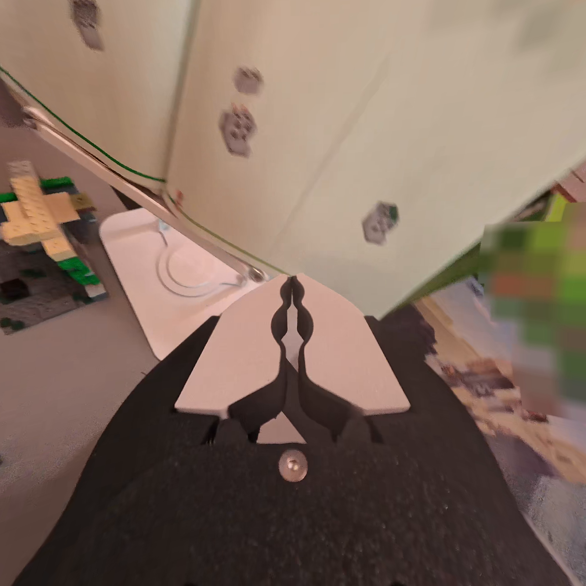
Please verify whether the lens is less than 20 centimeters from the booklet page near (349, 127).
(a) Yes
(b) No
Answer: (a)
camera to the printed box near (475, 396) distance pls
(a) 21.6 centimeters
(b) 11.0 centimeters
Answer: (a)
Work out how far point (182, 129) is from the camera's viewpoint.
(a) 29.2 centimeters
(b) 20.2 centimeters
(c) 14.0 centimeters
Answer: (c)
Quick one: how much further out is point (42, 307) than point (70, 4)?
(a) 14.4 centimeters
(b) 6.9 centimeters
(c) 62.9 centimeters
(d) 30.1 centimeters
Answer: (a)
